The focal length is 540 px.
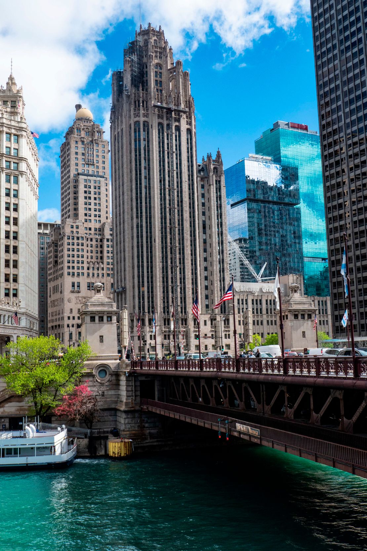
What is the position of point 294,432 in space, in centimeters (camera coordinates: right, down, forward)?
(694, 976, 3384)

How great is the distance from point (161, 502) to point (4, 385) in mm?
34364

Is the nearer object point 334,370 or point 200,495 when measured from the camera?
point 334,370

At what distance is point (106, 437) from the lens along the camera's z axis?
62.3m

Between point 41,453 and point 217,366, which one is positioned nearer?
point 217,366

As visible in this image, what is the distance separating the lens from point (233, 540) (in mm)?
33125

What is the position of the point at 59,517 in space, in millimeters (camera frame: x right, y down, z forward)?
(-8843, 17192, 38625)

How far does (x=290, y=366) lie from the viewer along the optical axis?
3247cm

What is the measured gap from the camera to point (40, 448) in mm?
55375

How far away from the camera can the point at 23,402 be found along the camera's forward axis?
66.8 meters

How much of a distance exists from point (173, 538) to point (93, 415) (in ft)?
110

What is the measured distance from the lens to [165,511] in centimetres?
3922

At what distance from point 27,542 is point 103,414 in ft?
110

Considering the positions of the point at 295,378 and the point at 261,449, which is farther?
the point at 261,449

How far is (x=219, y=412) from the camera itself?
4728cm

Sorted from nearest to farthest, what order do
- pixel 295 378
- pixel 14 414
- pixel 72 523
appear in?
pixel 295 378 → pixel 72 523 → pixel 14 414

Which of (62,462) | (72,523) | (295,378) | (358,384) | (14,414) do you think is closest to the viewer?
(358,384)

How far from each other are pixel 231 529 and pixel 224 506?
4976mm

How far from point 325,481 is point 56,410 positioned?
33.4m

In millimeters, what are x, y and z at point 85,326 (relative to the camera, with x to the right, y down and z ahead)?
(-13366, 6874, 73688)

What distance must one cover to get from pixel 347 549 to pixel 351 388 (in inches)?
450

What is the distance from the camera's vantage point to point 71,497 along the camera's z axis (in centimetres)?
4366

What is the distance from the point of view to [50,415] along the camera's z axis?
218 feet
